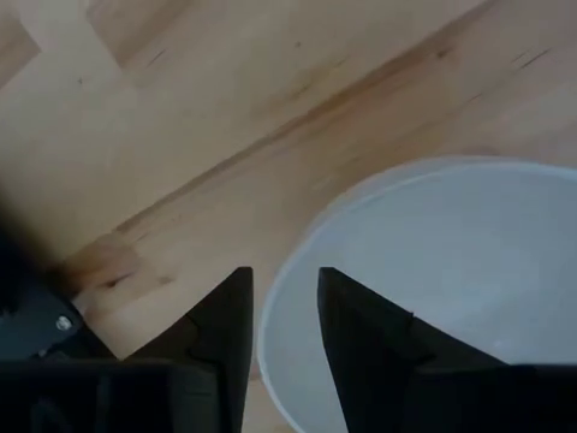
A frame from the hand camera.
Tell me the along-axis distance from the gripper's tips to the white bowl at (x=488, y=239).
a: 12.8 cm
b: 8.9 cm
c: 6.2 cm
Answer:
c
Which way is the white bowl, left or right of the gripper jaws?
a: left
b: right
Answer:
b
